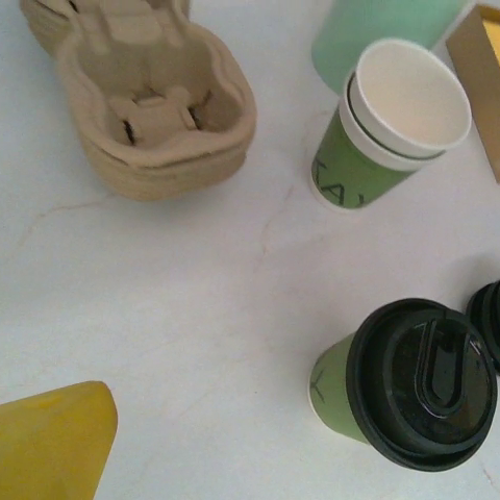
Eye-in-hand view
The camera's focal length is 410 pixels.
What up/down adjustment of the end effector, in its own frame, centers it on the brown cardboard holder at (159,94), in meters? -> It's 0.046 meters up in the gripper's frame.
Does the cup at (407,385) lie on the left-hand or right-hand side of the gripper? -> Easy: right.
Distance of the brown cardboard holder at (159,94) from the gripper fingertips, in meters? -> Around 0.269 meters, I'd say.
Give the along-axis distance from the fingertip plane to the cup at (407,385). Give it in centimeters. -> Approx. 8.4 centimeters.
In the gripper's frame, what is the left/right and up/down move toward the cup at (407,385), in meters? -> Move 0.045 meters right and 0.076 meters down.
